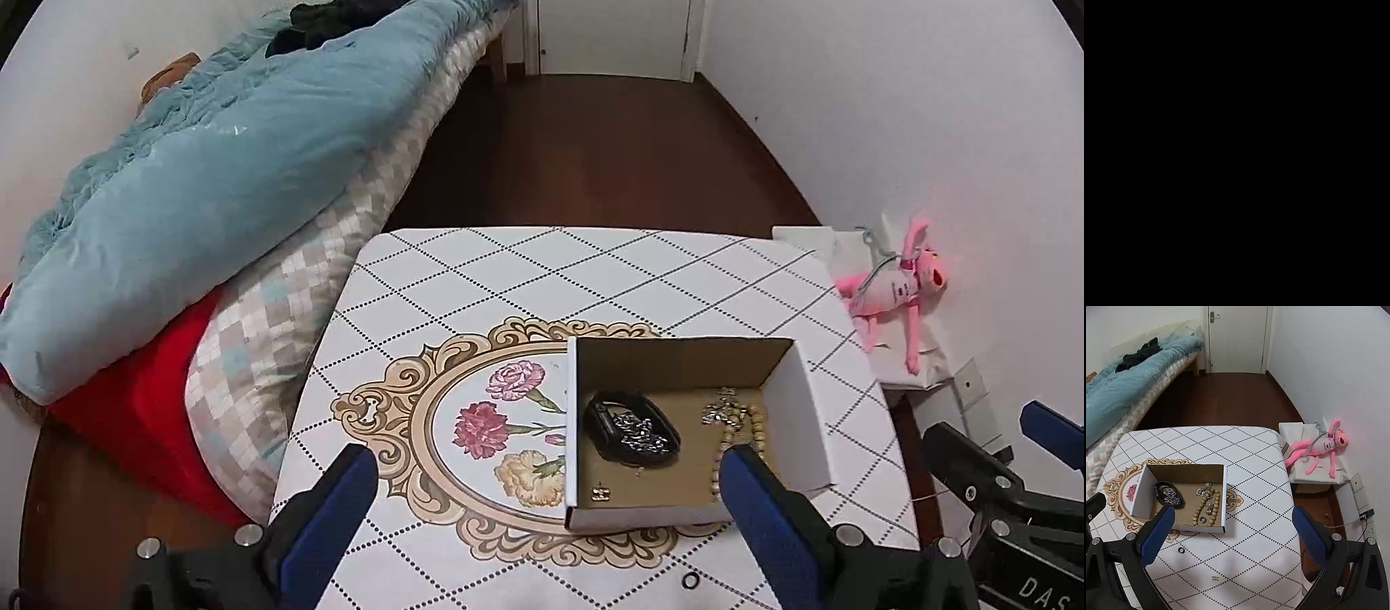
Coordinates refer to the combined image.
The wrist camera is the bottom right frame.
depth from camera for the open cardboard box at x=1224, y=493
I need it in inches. 9.1
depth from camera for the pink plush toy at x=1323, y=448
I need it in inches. 26.1
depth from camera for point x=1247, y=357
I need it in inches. 67.9
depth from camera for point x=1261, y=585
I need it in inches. 7.3
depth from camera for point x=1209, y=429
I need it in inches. 17.0
